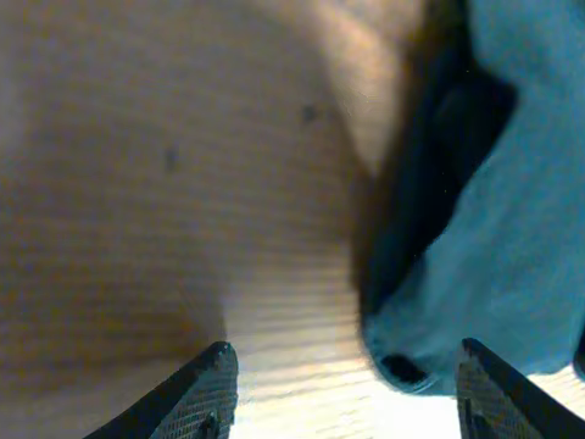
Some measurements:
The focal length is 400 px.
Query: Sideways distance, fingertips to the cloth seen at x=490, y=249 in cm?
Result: Looks like 5.1 centimetres to the right.
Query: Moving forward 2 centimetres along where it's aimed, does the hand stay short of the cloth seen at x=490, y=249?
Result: yes
